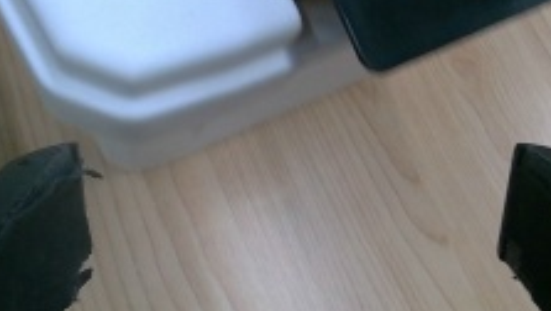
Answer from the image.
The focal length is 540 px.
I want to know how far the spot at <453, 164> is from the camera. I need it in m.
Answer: Somewhere near 0.283 m.
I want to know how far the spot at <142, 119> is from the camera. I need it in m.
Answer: Somewhere near 0.112 m.
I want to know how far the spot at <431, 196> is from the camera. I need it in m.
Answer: Somewhere near 0.276 m.
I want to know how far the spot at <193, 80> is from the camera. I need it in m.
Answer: Somewhere near 0.113 m.
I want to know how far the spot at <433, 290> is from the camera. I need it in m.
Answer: Somewhere near 0.265 m.
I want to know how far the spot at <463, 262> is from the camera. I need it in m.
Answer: Somewhere near 0.272 m.
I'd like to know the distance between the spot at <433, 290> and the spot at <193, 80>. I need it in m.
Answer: My estimate is 0.196 m.
